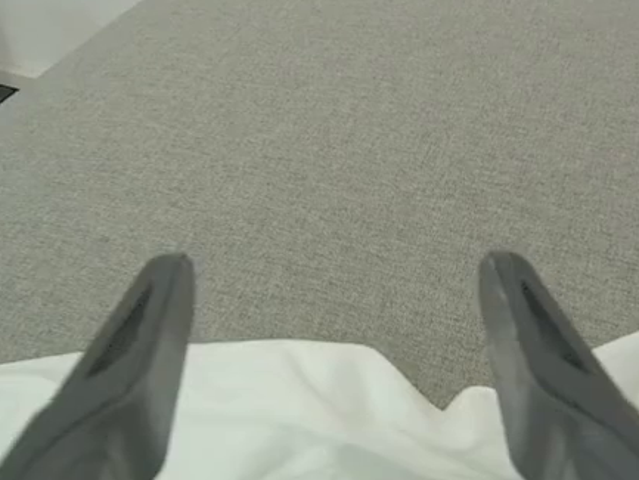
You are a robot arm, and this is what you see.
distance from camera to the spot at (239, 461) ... 18cm
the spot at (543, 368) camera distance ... 8cm
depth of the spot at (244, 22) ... 41cm
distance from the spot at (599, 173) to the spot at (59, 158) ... 23cm
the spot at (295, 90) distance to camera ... 34cm
